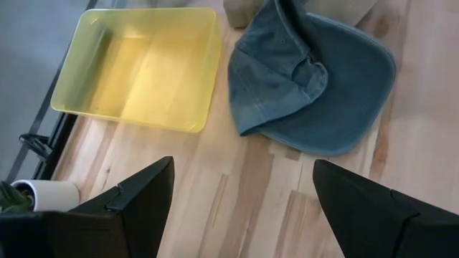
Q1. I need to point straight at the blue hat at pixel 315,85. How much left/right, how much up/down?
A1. 4.1 inches to the right, 0.2 inches up.

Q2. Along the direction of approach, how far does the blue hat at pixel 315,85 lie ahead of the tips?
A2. Approx. 8.9 inches.

